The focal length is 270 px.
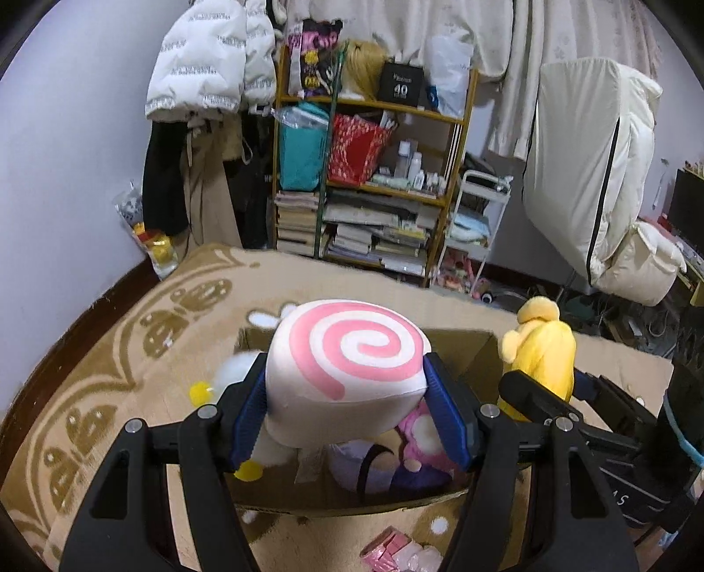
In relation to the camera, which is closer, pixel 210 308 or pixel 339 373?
pixel 339 373

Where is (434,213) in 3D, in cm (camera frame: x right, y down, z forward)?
(34.5, -29.8, 102.7)

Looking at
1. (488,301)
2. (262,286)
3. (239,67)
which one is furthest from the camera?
(488,301)

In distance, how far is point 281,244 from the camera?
44.42 inches

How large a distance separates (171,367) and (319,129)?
2.733 feet

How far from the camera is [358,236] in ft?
3.596

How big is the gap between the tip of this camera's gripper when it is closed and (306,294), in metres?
0.320

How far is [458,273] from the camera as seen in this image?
1.174 metres

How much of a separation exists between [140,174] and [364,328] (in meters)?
1.231

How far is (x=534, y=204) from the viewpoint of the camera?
2.655 feet

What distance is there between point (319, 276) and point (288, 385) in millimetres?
412

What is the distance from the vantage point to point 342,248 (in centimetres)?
112.6

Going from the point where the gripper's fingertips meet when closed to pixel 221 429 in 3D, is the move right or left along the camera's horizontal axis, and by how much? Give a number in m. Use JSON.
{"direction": "left", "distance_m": 0.038}

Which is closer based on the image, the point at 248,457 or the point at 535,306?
the point at 248,457

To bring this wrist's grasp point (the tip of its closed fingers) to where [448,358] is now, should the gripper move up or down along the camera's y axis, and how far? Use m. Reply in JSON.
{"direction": "down", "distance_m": 0.040}

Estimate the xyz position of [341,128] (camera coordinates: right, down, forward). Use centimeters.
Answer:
(-2.3, -55.8, 83.7)

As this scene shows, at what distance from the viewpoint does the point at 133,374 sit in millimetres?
268

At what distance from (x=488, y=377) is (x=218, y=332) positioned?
1.113 feet

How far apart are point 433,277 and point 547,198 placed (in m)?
0.574

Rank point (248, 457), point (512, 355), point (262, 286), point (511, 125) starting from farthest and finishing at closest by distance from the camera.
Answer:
point (511, 125) > point (262, 286) > point (512, 355) > point (248, 457)

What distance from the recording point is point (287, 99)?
78.8 centimetres

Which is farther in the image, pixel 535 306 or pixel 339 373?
pixel 535 306

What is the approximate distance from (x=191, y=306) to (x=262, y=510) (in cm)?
35.7

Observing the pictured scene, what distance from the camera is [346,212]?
106.1 cm

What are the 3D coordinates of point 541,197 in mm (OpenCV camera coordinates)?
(682, -318, 742)

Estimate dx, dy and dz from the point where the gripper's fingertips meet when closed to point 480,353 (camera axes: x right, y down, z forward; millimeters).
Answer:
(142, 36, 131)

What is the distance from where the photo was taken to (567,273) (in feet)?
3.930
